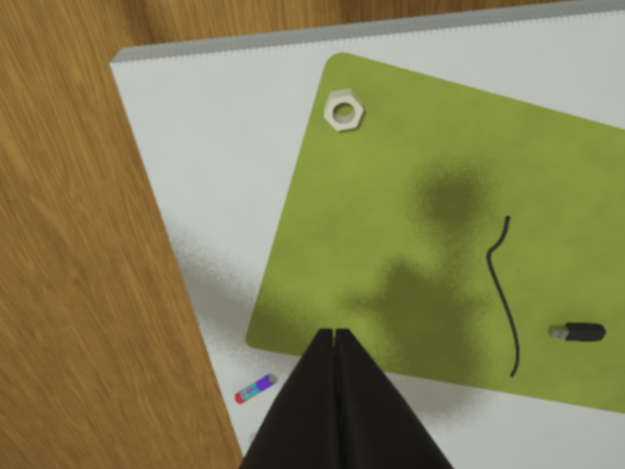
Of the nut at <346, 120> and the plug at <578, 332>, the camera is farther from the plug.
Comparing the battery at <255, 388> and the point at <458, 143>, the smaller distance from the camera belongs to the point at <458, 143>.
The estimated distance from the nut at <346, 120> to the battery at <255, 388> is 25.9 cm.
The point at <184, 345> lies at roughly 156.3 cm from the camera.
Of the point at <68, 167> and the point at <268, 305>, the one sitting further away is the point at <68, 167>.
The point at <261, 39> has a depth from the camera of 29.1 cm.
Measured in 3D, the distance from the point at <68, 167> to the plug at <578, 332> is 112.0 cm.
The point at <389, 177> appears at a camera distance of 32.7 cm.
